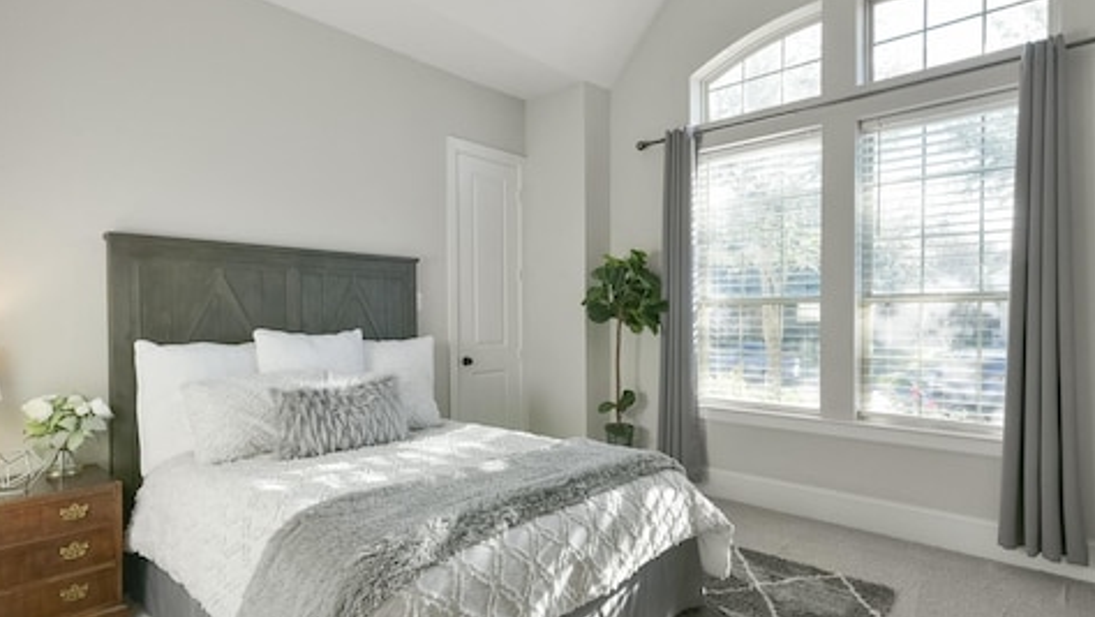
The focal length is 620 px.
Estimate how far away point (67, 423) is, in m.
2.447
